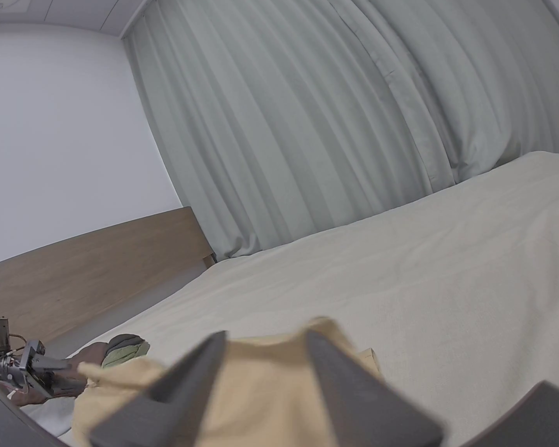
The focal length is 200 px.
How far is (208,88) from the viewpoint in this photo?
1.118 m

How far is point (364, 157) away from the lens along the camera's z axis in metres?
0.900

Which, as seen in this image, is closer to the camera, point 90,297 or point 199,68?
point 90,297

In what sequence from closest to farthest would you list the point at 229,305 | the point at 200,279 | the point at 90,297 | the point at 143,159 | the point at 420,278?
the point at 420,278, the point at 229,305, the point at 90,297, the point at 200,279, the point at 143,159

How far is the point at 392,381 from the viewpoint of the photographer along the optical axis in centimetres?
15.7

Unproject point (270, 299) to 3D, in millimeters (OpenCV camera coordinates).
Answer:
(-21, 192, 489)

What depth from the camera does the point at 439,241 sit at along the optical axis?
380mm

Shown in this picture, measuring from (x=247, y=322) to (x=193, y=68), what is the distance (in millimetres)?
1547

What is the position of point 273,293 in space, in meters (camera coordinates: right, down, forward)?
(-0.015, 0.188, 0.523)

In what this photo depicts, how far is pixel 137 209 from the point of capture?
1.090 meters

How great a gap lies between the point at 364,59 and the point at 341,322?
1081 mm

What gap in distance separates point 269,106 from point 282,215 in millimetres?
605

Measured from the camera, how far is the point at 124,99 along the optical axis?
46.97 inches

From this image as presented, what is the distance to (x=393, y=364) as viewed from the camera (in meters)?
0.176

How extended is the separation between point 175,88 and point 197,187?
0.764 m

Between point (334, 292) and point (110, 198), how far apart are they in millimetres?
1279

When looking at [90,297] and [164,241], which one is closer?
[90,297]

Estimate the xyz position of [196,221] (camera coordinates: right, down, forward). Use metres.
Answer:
(-0.596, -0.014, 1.378)

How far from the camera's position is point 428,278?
28.8 cm

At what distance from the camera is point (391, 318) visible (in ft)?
0.817

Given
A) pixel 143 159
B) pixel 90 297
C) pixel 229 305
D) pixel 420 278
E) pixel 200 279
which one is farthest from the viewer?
pixel 143 159

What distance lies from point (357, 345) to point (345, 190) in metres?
0.849

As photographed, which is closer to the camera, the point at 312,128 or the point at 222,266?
the point at 312,128
